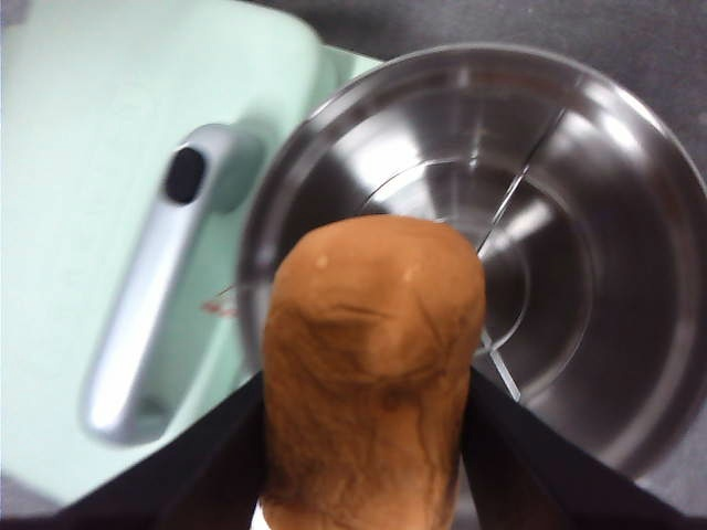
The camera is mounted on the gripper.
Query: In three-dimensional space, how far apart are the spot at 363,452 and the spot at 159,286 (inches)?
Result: Estimated: 5.1 inches.
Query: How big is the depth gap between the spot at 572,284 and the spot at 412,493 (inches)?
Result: Roughly 3.9 inches.
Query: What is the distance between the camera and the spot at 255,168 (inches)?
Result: Maybe 8.6 inches.
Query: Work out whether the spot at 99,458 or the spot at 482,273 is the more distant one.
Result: The spot at 99,458.
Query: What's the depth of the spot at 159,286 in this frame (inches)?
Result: Approximately 7.7 inches.
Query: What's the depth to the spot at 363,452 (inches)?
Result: Close to 3.8 inches.
